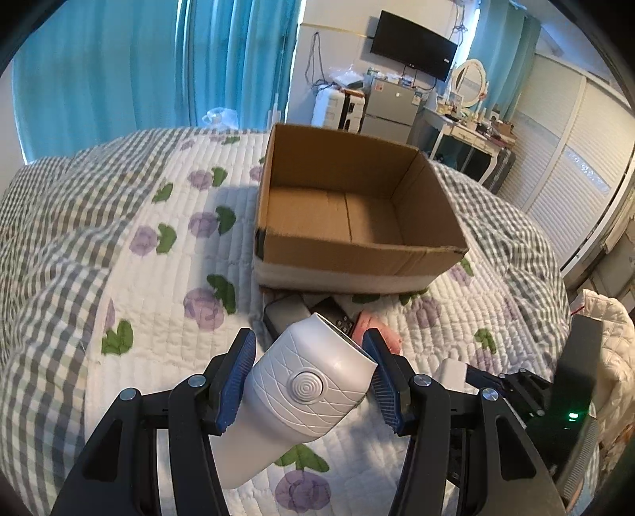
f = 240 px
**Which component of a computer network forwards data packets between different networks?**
A router

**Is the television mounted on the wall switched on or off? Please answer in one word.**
Off

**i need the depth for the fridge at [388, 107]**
About 1.387 metres

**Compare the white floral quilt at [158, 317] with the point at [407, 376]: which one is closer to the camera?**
The point at [407, 376]

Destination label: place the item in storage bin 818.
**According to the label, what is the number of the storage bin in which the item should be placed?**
Storage bin 818

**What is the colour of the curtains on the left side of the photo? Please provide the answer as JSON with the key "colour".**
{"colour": "blue"}

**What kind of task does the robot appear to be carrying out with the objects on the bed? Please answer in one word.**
Packing

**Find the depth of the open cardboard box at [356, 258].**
About 0.209 metres

